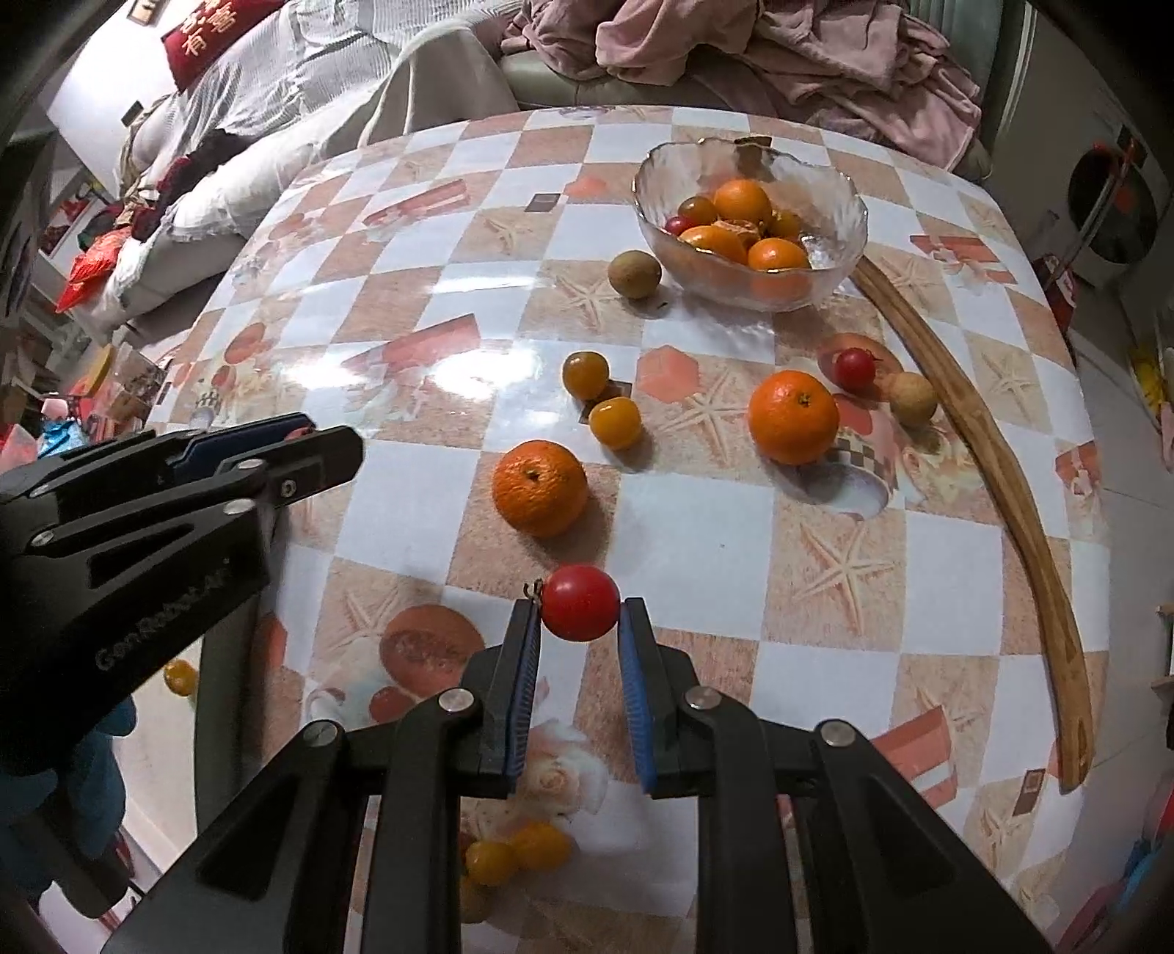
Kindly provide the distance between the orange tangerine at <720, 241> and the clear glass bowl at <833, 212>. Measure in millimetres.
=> About 86 millimeters, straight-line.
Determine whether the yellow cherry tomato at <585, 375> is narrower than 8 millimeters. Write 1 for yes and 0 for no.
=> 0
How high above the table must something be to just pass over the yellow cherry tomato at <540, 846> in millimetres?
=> It reaches 17 millimeters.
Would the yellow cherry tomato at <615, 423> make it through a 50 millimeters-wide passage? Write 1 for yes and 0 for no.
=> 1
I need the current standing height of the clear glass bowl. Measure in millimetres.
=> It stands 46 millimeters high.
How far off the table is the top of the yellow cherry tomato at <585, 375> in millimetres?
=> Its top is 18 millimeters up.
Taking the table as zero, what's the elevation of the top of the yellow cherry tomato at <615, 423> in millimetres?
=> It reaches 18 millimeters.
